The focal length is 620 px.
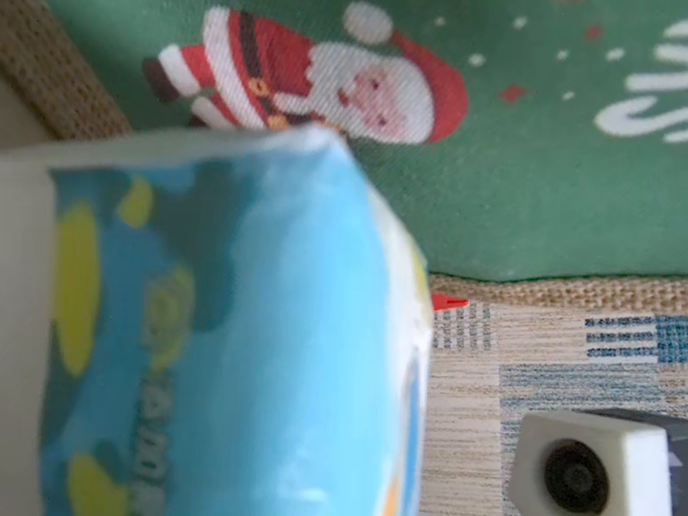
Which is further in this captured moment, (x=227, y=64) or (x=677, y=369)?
(x=677, y=369)

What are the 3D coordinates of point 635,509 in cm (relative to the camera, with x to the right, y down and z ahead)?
(7.1, 6.0, 16.6)

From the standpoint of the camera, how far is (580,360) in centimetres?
65.8

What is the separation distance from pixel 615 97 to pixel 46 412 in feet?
0.308

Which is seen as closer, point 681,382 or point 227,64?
point 227,64

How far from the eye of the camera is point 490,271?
0.561 feet

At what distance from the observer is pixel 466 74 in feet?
0.347

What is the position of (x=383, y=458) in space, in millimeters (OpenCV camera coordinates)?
(4, 21, 67)

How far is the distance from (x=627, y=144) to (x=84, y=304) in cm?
9.7

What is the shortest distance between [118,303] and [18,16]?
0.180 feet

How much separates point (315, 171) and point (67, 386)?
3.2 cm

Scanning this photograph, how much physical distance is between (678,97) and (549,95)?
0.017 m

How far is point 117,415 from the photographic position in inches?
2.24

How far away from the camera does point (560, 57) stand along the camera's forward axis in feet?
0.332

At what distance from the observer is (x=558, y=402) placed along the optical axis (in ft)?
2.119

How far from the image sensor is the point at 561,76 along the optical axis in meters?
0.105

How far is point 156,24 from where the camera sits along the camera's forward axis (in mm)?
98

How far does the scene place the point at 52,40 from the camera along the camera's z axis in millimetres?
97

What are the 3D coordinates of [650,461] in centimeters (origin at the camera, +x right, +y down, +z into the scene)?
(7.6, 5.0, 17.2)

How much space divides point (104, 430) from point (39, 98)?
0.211ft
